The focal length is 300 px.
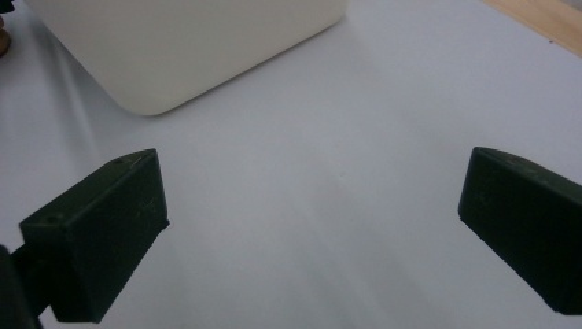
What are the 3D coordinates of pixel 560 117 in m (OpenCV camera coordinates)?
(0.220, -0.038, 0.241)

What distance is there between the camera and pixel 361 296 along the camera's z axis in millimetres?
184

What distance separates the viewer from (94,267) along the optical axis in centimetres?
6.1

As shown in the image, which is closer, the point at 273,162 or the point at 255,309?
the point at 255,309

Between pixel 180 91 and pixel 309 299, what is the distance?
187mm

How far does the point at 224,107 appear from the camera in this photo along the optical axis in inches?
10.40

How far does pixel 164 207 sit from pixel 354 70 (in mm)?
235

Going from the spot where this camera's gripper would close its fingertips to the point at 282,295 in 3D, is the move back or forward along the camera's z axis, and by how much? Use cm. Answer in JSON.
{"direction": "forward", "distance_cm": 7.4}

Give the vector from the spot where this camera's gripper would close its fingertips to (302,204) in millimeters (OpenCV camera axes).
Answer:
(0, 23, 103)

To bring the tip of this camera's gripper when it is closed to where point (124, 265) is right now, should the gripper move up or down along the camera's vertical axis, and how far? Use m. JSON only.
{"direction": "down", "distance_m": 0.018}

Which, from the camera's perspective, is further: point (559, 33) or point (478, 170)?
point (559, 33)

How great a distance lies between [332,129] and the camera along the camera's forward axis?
0.810 feet

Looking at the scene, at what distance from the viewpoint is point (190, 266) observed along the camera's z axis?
0.199 meters

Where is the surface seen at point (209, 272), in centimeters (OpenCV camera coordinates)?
(-5.4, 7.1, 19.6)

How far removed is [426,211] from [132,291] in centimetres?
20.5

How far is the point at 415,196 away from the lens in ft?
0.703

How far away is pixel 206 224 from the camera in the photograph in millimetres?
213

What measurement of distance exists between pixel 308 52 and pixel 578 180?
238 millimetres

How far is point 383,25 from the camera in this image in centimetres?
30.7

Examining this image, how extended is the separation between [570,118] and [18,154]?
459 mm

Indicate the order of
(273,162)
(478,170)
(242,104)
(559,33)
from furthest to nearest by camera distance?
(559,33), (242,104), (273,162), (478,170)

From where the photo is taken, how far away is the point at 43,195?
231 mm

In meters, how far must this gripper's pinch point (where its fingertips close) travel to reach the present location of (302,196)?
0.108

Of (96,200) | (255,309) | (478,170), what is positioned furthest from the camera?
(255,309)

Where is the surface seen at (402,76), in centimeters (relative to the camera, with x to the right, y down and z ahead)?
(10.2, -8.0, 27.1)

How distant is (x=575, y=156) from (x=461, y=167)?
0.085 m

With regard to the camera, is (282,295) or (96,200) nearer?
(96,200)
